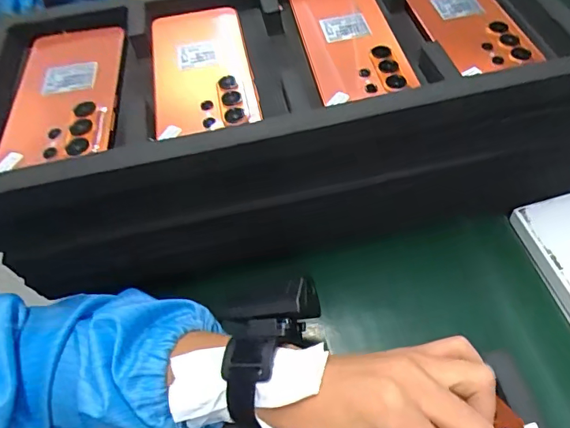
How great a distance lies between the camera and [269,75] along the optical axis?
1.257 feet

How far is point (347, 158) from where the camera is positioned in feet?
1.133

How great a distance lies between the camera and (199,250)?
0.392 metres

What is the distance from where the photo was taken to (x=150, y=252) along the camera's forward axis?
1.261 ft

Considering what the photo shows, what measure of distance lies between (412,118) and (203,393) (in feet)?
0.770

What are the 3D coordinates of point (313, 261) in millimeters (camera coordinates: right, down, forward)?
(27, 44, 426)

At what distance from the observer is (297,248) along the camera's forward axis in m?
0.412

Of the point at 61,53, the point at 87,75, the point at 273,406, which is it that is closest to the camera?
the point at 273,406

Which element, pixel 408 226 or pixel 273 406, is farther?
pixel 408 226

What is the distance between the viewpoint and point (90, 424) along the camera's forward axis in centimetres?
30.9

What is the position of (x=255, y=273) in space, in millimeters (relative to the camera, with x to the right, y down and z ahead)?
(-26, 54, 423)

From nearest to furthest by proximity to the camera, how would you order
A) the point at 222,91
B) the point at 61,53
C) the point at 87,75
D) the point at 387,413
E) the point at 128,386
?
1. the point at 387,413
2. the point at 128,386
3. the point at 222,91
4. the point at 87,75
5. the point at 61,53

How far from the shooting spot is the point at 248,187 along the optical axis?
13.89 inches

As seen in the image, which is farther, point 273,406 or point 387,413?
point 273,406

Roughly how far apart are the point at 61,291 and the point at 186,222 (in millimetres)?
130

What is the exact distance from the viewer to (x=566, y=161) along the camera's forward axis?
1.235ft

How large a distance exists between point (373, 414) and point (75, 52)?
409 mm

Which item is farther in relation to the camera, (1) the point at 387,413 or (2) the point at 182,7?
(2) the point at 182,7

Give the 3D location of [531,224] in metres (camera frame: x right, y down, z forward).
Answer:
(0.237, 0.010, 0.419)

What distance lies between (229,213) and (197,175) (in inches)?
1.91

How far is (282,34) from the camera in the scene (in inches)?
17.27

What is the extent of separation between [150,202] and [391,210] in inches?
7.66

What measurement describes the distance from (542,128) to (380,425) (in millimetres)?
260
